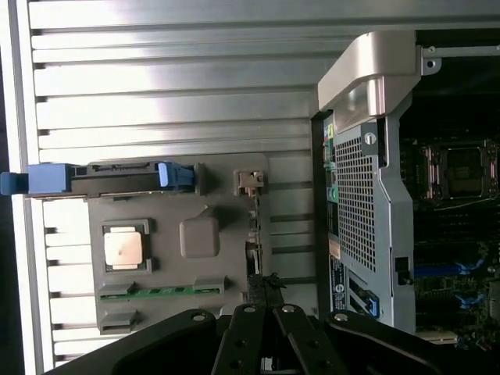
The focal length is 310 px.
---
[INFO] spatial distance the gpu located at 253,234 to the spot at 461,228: 259 mm
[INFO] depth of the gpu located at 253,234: 305 mm
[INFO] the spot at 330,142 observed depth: 341 mm
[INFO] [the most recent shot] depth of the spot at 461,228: 367 mm
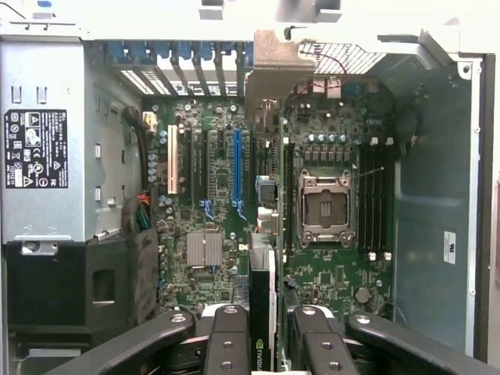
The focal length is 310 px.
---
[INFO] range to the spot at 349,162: 402 mm
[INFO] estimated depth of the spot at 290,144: 391 mm
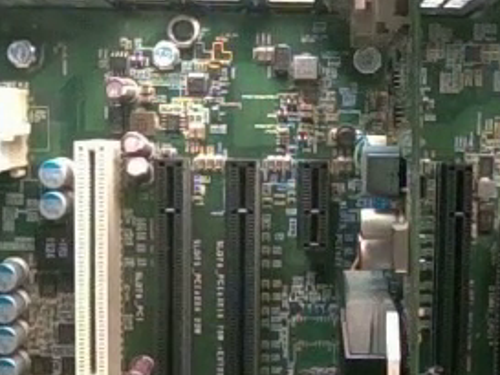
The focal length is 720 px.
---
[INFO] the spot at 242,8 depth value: 207 mm
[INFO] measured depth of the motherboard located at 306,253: 214 mm
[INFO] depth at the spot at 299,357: 216 mm
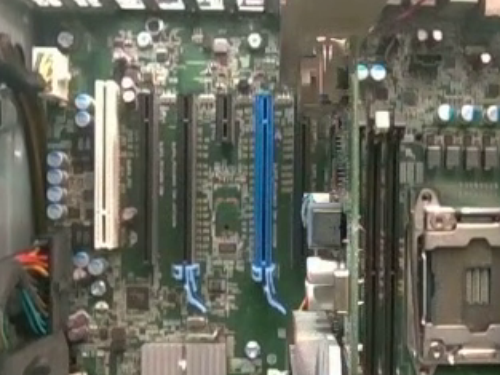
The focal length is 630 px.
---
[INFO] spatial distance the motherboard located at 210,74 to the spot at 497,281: 190 mm
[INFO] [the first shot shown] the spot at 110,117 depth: 373 mm
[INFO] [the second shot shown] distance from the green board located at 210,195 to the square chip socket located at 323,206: 148 mm
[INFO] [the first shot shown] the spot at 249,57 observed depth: 374 mm
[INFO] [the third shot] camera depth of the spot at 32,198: 219 mm
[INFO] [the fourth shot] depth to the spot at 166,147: 339 mm
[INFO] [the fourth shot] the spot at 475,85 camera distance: 335 mm
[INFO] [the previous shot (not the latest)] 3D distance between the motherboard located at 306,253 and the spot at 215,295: 30 mm
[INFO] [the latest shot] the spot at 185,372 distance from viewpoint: 330 mm
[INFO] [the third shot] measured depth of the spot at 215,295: 217 mm
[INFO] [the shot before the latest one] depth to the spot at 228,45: 211 mm
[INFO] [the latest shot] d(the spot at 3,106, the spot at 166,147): 81 mm
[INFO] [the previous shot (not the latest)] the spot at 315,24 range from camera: 208 mm
